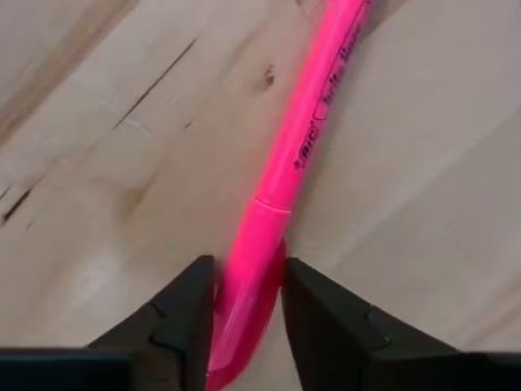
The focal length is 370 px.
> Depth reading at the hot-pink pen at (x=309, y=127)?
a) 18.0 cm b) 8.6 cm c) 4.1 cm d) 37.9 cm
b
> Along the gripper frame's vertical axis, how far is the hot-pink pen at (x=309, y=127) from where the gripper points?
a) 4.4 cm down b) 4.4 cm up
b
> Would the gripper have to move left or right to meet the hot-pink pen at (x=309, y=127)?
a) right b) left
a
